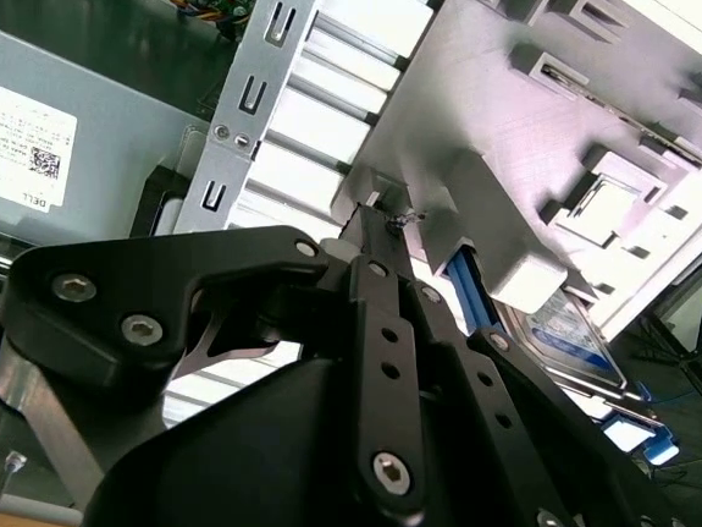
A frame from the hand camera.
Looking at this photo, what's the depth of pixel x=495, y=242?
24.9 cm
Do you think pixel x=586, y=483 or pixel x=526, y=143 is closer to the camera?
pixel x=586, y=483
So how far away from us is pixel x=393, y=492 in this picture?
6.2 cm
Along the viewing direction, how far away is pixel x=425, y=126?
32.4 cm
